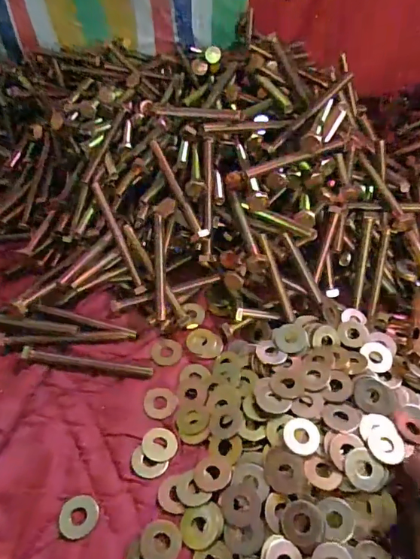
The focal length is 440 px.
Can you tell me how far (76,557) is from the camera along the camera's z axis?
10.39 inches

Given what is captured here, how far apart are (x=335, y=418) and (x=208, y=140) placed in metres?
0.248

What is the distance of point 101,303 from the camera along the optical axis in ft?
1.261

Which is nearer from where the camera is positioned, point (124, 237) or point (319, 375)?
point (319, 375)

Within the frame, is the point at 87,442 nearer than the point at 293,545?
No

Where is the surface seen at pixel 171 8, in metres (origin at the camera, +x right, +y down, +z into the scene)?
(-0.046, -0.322, 0.518)

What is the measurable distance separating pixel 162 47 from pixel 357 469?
0.523 metres

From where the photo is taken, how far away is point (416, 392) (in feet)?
1.071

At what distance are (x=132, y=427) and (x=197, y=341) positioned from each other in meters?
0.086

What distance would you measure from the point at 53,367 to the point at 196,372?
0.112 meters

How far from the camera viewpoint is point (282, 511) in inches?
10.76

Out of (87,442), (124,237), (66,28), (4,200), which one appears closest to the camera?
(87,442)

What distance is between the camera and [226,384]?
33.3cm

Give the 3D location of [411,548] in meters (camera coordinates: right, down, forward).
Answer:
(0.121, 0.162, 0.262)

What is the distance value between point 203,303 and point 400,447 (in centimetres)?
18.7

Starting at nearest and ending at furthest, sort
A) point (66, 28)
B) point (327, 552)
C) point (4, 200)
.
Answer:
point (327, 552) < point (4, 200) < point (66, 28)

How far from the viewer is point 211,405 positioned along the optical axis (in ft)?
1.059

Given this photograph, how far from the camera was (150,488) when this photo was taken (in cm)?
28.6

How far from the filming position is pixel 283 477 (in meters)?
0.282

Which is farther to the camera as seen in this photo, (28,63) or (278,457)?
(28,63)

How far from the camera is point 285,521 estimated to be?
0.271m

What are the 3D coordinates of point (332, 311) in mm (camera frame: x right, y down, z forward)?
(102, 27, 365)

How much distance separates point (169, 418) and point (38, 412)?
96 mm
